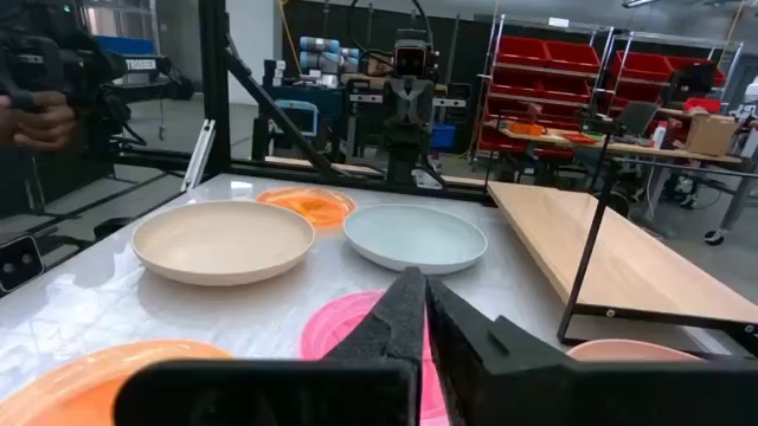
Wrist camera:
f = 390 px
the neon pink plate seen at (x=338, y=317) lateral position vs fingertips (cm):
4.9 left
fingertip line-up move for the orange plate seen at (x=69, y=397) (cm):
21.4 left, then 14.3 down
approach-axis distance from the jaw tips to the neon pink plate seen at (x=338, y=317) (cm):
20.0
the neon pink plate seen at (x=338, y=317) offset above or below gripper aim (wrist camera) (cm):
15.5 down
gripper advance to level with the orange plate seen at (x=69, y=397) (cm):
9.5
